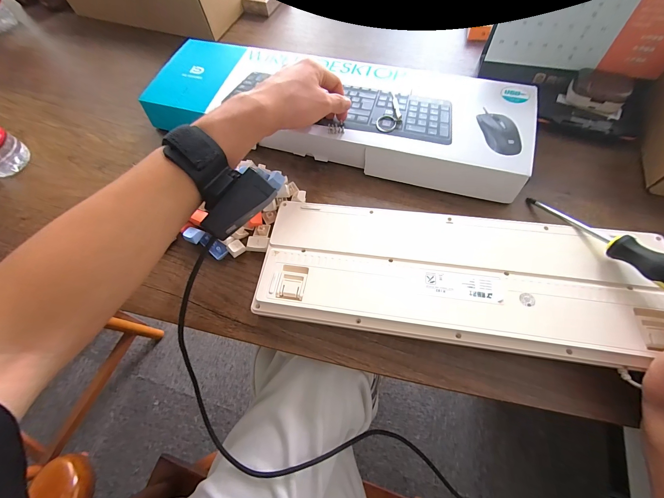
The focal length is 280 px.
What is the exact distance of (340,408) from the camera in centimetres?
32.2

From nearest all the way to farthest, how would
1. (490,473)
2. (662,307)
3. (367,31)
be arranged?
(662,307)
(367,31)
(490,473)

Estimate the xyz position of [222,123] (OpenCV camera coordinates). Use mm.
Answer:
(-92, -105, 236)

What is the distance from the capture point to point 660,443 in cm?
21.3

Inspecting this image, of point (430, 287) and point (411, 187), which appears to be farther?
point (411, 187)

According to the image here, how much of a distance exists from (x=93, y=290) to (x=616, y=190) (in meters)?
0.55

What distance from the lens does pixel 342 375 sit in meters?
0.32

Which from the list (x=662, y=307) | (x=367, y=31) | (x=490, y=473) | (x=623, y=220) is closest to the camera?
(x=662, y=307)

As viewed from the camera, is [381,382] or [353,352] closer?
[353,352]

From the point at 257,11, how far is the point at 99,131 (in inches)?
15.09

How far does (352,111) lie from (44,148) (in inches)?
19.32

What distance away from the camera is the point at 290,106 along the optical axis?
0.878 ft

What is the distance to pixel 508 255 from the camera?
291 millimetres

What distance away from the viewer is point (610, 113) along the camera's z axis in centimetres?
36.7

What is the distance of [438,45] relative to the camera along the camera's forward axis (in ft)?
1.62

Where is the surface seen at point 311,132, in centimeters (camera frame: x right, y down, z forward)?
(-2.6, -15.0, 36.0)

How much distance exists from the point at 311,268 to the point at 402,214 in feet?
0.40

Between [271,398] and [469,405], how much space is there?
864mm

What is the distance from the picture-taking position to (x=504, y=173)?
32.0cm

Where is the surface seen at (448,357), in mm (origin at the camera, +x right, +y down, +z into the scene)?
(114, 107, 276)

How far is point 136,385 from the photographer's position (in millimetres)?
970

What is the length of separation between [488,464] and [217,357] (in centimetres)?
92.7

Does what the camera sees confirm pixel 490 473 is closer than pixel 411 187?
No
